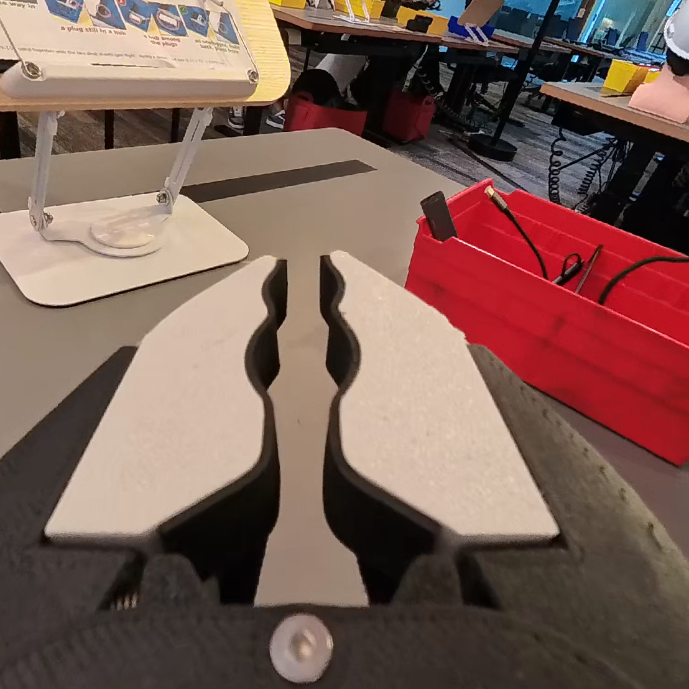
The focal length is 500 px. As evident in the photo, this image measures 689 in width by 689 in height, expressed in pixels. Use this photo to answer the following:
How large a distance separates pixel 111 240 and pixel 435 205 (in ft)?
1.01

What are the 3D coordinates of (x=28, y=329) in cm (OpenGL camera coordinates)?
(-24.5, 1.3, -36.7)

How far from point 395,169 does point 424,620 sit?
89.0 centimetres

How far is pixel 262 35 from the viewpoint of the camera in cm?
46.9

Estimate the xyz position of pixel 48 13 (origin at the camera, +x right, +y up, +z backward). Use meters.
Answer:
(-0.212, 0.237, -0.321)

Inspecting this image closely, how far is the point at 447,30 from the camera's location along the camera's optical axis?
322.9 cm

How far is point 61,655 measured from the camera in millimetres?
49

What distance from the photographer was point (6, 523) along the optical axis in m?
0.06

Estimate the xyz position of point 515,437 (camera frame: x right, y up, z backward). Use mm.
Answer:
(25, -13, -80)

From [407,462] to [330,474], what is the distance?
0.01 m

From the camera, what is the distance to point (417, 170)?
89.1 cm

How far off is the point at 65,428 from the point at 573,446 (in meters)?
0.08

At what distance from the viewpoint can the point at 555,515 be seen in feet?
0.23

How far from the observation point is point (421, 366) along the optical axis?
0.298 feet

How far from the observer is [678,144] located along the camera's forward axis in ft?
5.28

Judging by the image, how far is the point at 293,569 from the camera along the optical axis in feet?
0.95
